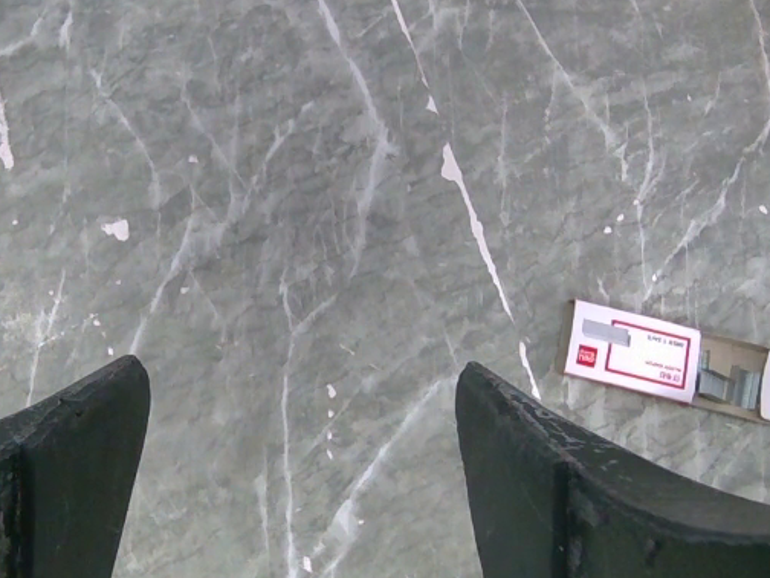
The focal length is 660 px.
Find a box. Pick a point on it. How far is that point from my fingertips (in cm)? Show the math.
Where the fingertips would meet: at (299, 370), depth ≈ 14.9 cm
Box: at (640, 353), depth ≈ 33.1 cm
Ahead = object depth − fingertip depth = 33.1 − 14.9 = 18.2 cm
Right of the fingertips ≈ 16.5 cm
Down from the fingertips ≈ 1.3 cm
Total distance = √(ahead² + right² + down²) = √(18.2² + 16.5² + 1.3²) = 24.6 cm
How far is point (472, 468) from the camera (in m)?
0.131
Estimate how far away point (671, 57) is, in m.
0.380
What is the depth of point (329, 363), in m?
0.332
